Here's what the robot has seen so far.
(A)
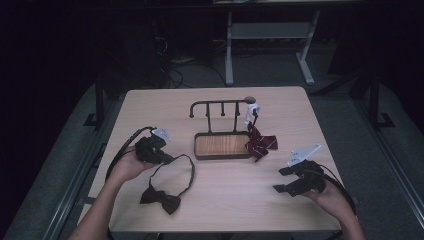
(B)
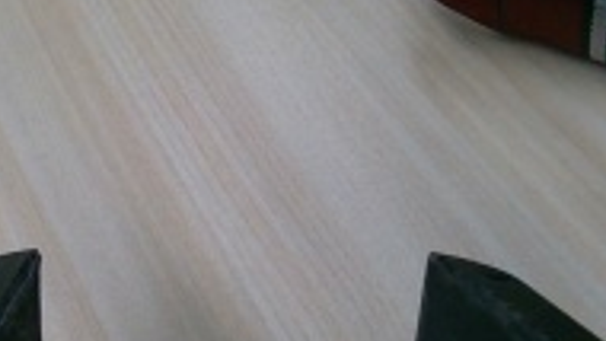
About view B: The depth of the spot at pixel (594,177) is 0.17 m.
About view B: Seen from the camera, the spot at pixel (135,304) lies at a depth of 0.15 m.
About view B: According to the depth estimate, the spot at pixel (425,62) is 0.18 m from the camera.
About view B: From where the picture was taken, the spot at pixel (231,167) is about 0.16 m away.
